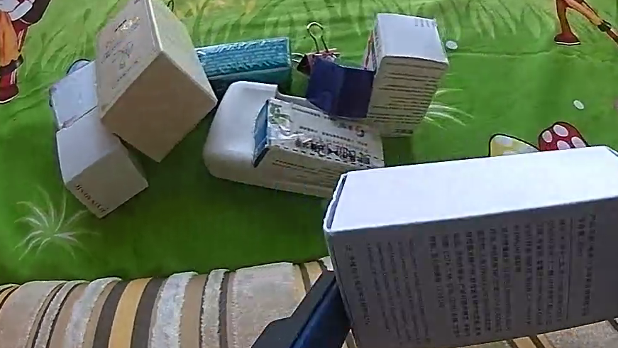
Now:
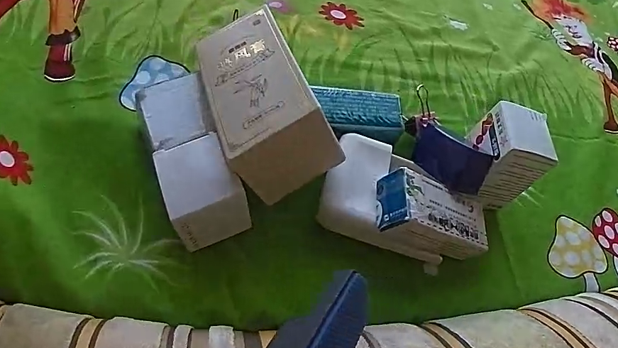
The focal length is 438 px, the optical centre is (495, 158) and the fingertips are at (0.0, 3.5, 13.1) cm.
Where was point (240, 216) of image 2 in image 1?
[130, 176]
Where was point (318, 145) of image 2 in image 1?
[179, 90]
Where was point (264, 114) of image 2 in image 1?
[127, 72]
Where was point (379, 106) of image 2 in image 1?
[266, 51]
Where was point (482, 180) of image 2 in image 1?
[368, 101]
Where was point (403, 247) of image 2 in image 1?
[292, 184]
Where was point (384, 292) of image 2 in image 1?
[274, 233]
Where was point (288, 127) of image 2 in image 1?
[141, 76]
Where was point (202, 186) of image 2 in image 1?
[89, 151]
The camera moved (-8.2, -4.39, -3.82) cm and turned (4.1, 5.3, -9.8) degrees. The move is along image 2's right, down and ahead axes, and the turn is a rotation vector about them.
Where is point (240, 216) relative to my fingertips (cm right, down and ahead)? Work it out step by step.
Same point in image 1: (130, 176)
Lens distortion: too large to triangulate
Depth by eye ≈ 19.4 cm
Right of the camera ≈ -12.9 cm
Down from the camera ≈ 3.0 cm
From the fingertips = (right, down, depth) - fingertips = (-12.9, 3.0, 19.4) - (0.0, 3.5, 13.1) = (-12.9, -0.5, 6.3) cm
Between the fingers? no
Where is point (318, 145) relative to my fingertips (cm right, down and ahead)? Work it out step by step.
Same point in image 1: (179, 90)
Lens distortion: too large to triangulate
Depth by eye ≈ 20.5 cm
Right of the camera ≈ -8.8 cm
Down from the camera ≈ -0.6 cm
From the fingertips = (right, down, depth) - fingertips = (-8.8, -0.6, 20.5) - (0.0, 3.5, 13.1) = (-8.8, -4.1, 7.4) cm
Between the fingers? no
